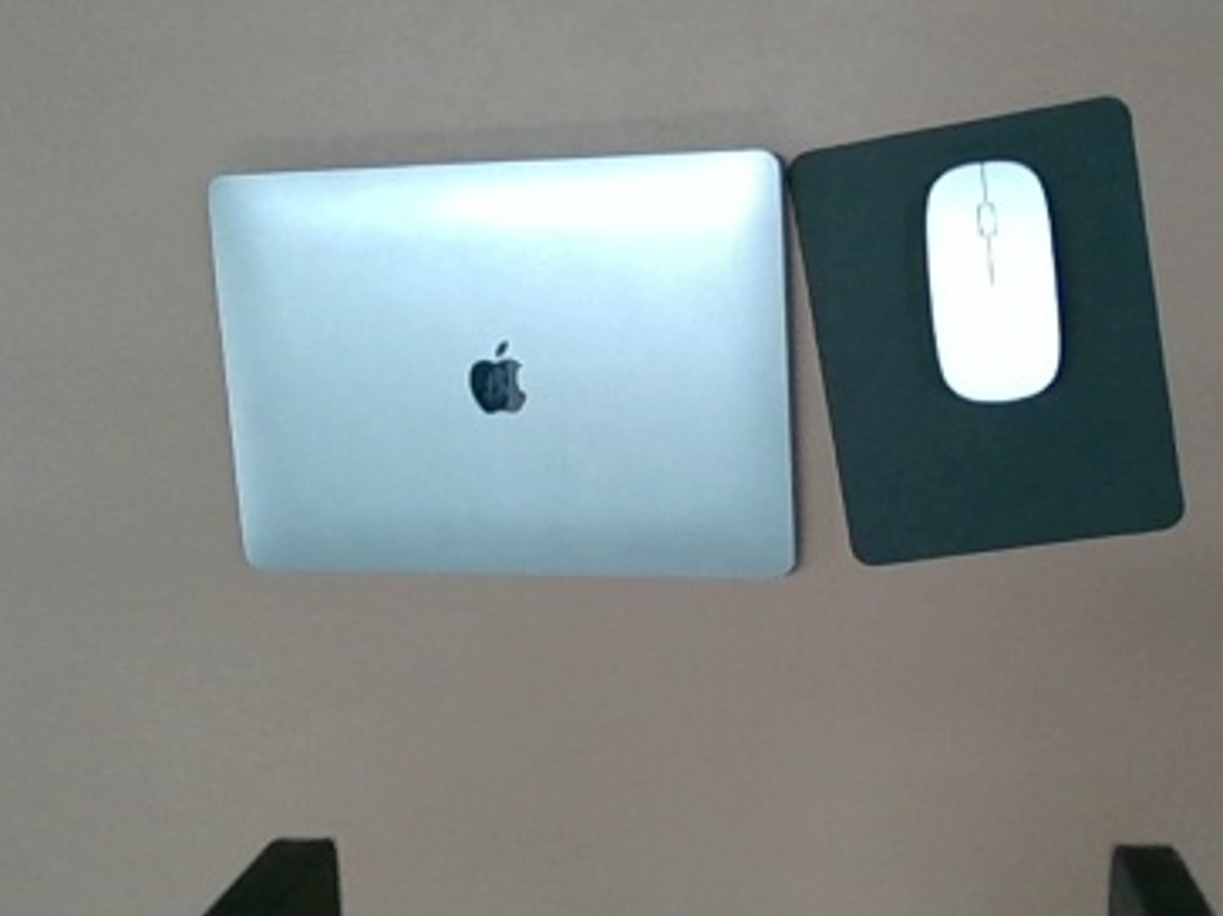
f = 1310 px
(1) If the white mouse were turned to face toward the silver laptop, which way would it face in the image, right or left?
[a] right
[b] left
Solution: [b]
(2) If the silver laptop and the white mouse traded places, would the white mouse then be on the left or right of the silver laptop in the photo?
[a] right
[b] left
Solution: [b]
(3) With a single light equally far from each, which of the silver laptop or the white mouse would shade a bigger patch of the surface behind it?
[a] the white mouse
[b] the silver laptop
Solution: [b]
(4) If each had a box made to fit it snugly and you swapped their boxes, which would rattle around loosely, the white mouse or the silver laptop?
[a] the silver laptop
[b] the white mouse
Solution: [b]
